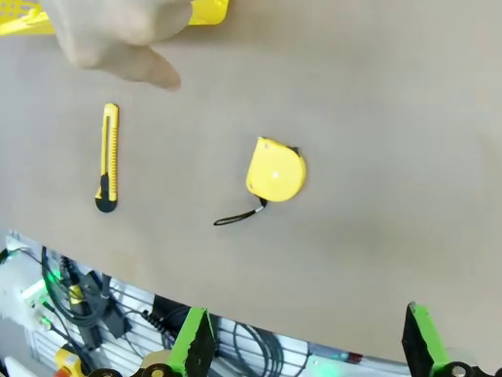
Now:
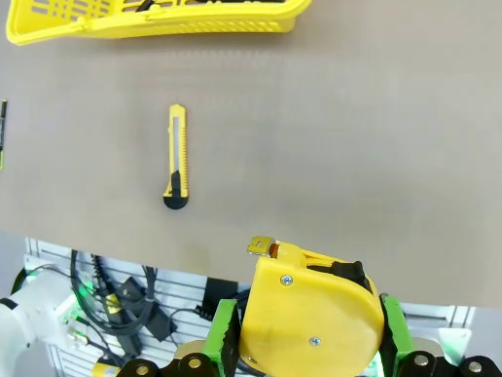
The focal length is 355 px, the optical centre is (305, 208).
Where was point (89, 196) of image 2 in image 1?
[40, 189]
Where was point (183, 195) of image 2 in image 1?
[111, 198]
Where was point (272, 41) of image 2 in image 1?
[204, 34]
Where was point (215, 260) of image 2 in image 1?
[141, 270]
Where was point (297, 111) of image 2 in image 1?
[223, 115]
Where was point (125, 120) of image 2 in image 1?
[70, 116]
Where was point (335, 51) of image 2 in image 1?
[270, 44]
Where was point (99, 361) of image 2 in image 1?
[63, 348]
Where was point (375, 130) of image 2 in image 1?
[311, 141]
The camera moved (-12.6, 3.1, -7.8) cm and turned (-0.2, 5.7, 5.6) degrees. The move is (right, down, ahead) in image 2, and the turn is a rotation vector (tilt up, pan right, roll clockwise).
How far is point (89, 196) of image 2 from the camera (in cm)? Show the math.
In image 1: (40, 189)
Lens distortion: too large to triangulate
Depth by eye ≈ 49.2 cm
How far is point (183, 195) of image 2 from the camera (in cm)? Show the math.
In image 1: (111, 198)
Lens distortion: too large to triangulate
Depth by eye ≈ 46.9 cm
